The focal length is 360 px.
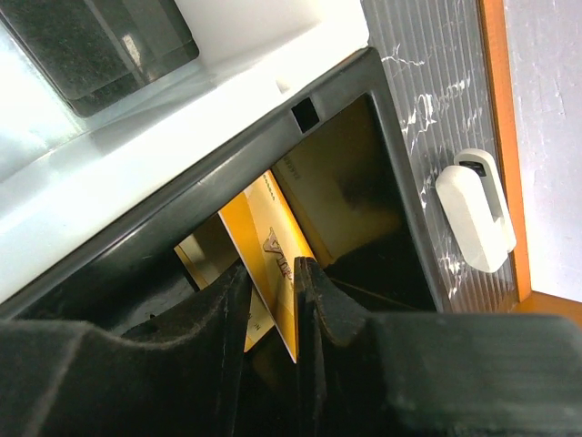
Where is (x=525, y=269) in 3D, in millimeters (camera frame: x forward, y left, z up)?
(384, -253, -52)

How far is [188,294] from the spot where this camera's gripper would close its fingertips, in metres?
0.039

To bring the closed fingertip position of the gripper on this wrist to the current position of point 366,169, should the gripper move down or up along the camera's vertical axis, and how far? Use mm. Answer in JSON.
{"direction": "up", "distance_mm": 34}

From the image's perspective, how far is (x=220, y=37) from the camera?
12.6 cm

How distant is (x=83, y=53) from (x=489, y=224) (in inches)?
10.94

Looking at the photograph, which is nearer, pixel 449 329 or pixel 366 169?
pixel 449 329

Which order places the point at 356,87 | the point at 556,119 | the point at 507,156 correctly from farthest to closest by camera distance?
the point at 556,119 → the point at 507,156 → the point at 356,87

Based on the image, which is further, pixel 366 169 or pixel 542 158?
pixel 542 158

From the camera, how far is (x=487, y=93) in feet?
0.991

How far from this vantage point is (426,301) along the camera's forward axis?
146mm

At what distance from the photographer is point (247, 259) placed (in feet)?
0.437

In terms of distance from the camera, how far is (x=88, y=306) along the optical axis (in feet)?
0.211

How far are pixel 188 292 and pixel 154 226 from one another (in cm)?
9.1

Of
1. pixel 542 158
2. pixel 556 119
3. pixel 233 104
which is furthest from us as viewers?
pixel 542 158

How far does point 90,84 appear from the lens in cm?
12.2

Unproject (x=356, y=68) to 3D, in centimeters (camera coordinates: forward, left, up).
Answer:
(9.6, -1.8, 4.1)

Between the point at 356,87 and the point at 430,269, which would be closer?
the point at 356,87

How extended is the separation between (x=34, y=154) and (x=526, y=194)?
472 millimetres

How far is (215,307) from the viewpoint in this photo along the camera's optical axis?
88 millimetres

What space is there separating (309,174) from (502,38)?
0.809ft

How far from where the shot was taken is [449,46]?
0.263 m

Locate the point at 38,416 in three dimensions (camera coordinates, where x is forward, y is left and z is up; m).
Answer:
(0.028, 0.020, -0.016)

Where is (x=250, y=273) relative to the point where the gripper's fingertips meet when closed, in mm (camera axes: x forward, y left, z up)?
(-16, 7, -2)

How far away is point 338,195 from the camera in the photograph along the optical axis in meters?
0.140

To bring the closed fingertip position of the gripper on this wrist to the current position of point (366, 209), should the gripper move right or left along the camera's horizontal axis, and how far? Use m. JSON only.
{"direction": "right", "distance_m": 0.036}

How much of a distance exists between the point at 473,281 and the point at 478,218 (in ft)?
0.337

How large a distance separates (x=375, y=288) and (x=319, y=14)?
11.8 centimetres
